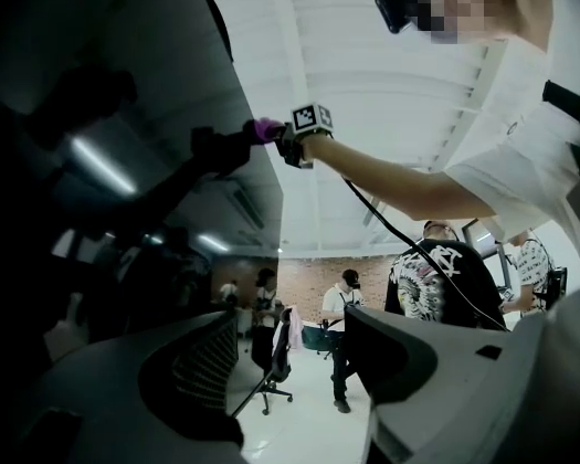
What is the depth value of the spot at pixel <280, 80>? (in m)
1.15

how much deeper in the frame is the spot at pixel <340, 90> than the spot at pixel <338, 148>
(in m)
0.87

Distance of the spot at pixel <277, 99> from the lens? (in m)
1.33

Checking: how far is the spot at pixel <280, 80> from the spot at pixel <382, 92>? (in m)
0.96

How far off is the spot at pixel <310, 302> from whoever took this picture? (in m)
4.57

distance from camera to the spot at pixel <327, 102>? (in m)
1.34

The spot at pixel <310, 302> and the spot at pixel <338, 148>: distance? (in m)
4.80

